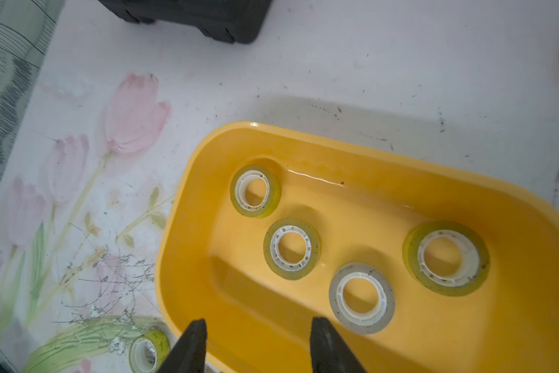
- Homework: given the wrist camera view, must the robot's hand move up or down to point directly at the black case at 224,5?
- up
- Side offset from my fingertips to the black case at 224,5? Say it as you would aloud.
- left: three centimetres
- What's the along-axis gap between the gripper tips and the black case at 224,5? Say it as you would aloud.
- twenty-one centimetres
